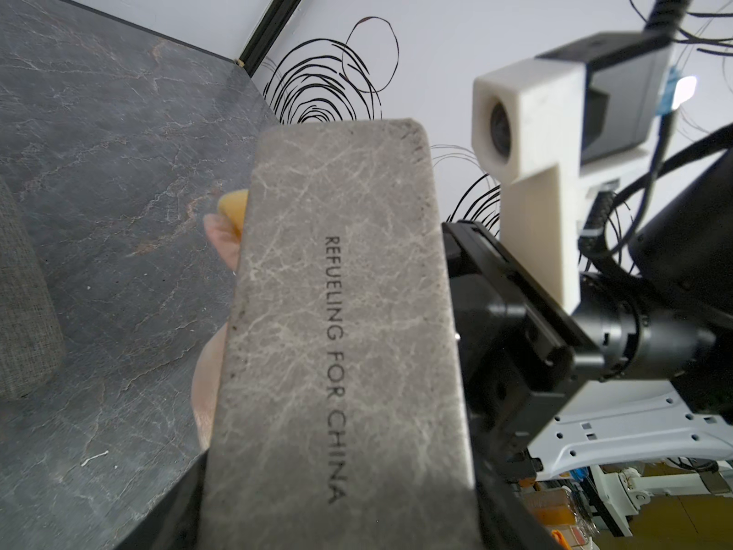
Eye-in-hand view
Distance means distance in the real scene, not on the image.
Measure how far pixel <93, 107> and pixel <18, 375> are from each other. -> It comes to 29.2 centimeters.
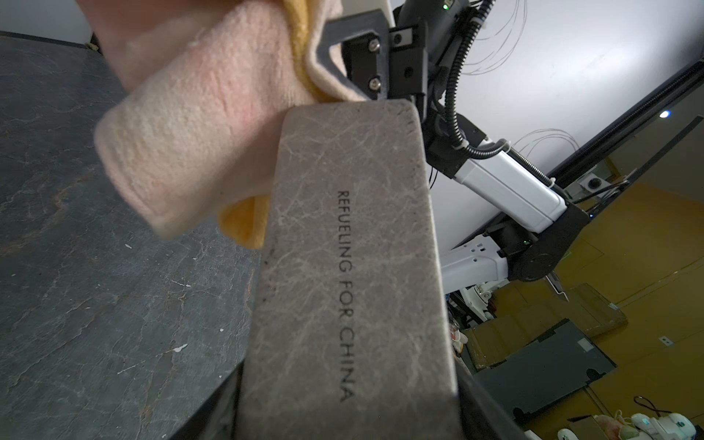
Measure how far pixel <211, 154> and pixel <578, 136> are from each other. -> It comes to 80.3 centimeters.
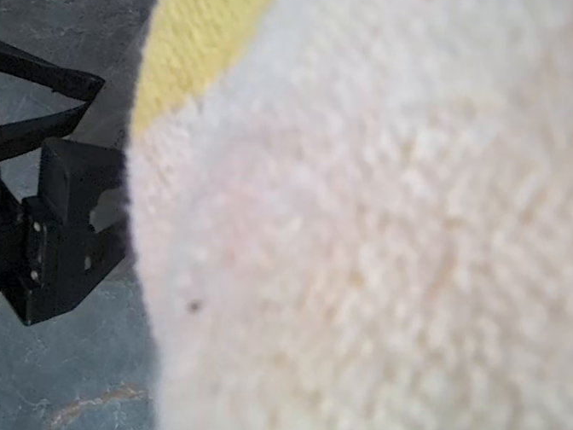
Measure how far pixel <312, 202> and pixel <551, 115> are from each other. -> It comes to 2.4 centimeters.
